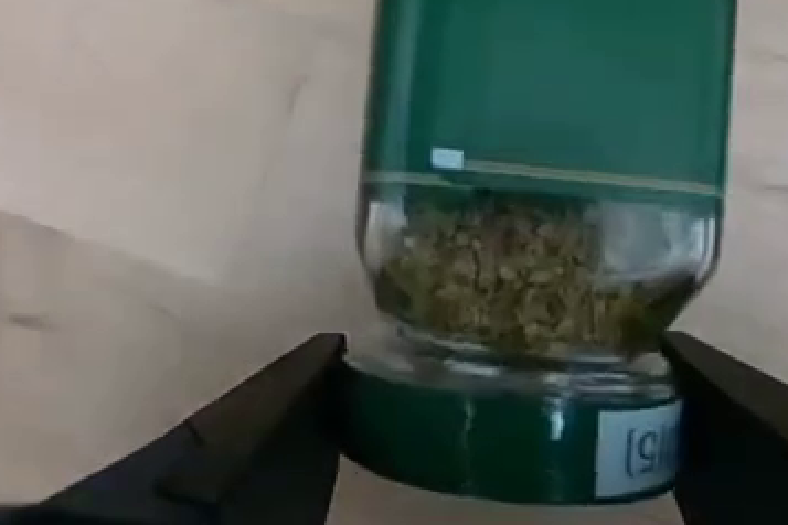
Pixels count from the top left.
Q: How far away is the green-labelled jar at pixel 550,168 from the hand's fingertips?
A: It's 3.6 centimeters.
